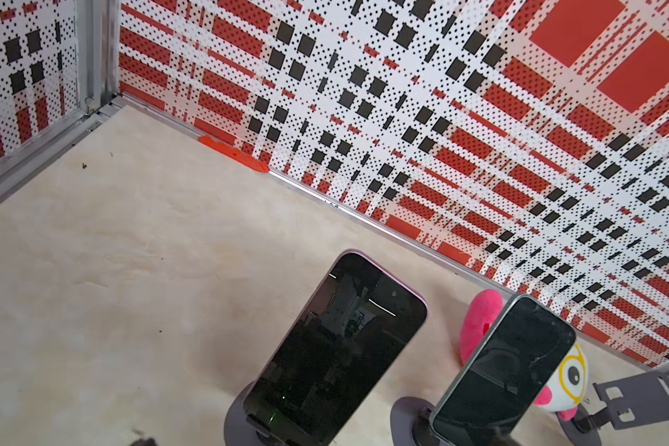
Thinking about the plush toy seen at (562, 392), would the phone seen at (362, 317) need to go farther away from the camera or closer to the camera to end up in the same spot?
=> farther
Is the phone on the right-hand or left-hand side of the plush toy in this picture?
=> left
If the phone were slid to the plush toy, which way would it move in the image, down or up?
=> down
Is the width of the phone shorter than 3.5 centimetres? True or false?
=> false
